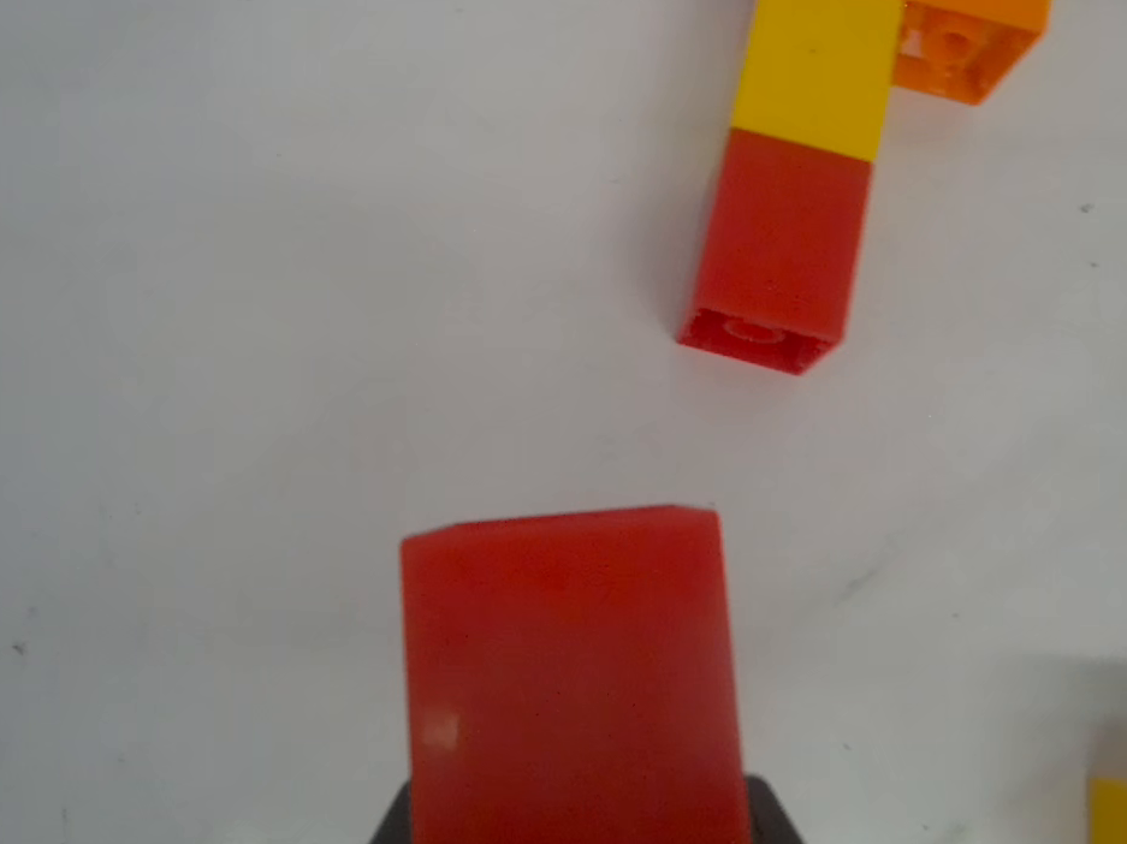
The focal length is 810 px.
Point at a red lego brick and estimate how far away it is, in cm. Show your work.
Position in the image: (570, 664)
Edge pixels: (413, 774), (738, 746)
Span in pixels = √((738 − 413)² + (774 − 746)²) = 326 px
True span ≈ 3.1 cm
Depth = focal length × true span / span in pixels = 810 × 3.1 / 326 = 7.7 cm
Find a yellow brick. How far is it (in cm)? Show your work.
Position in the image: (828, 33)
Edge pixels: (748, 44), (892, 80)
Span in pixels = √((892 − 748)² + (80 − 44)²) = 148 px
True span ≈ 3.2 cm
Depth = focal length × true span / span in pixels = 810 × 3.2 / 148 = 17.5 cm
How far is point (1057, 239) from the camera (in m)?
0.202
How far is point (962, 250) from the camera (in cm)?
20.1
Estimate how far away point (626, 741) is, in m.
0.076
